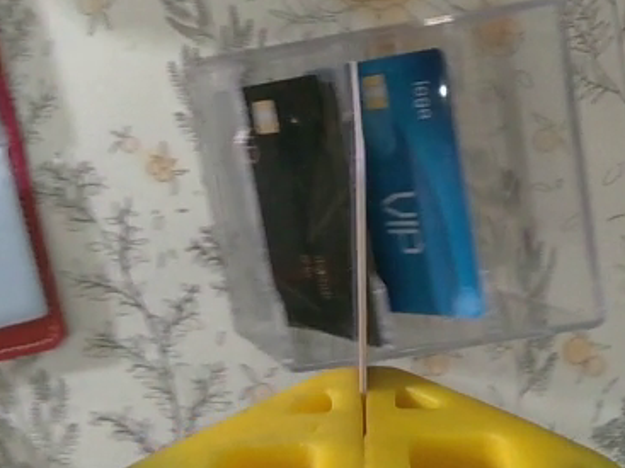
- Depth estimate for the blue card, please. Reply in plain English.
- It's 208 mm away.
- The gripper needs to line up with the blue card; what side-to-side move does that take? Reply in plain English.
- 20 mm right to line up with the blue card.
